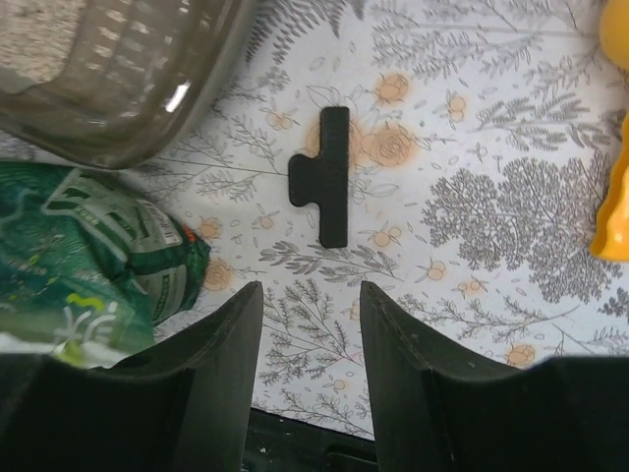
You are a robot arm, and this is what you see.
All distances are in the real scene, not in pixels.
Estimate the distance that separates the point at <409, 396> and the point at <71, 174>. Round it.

About 10 inches apart.

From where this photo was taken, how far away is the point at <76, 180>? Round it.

10 inches from the camera.

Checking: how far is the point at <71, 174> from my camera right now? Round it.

Estimated at 10 inches.

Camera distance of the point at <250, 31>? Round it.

I'd estimate 11 inches.

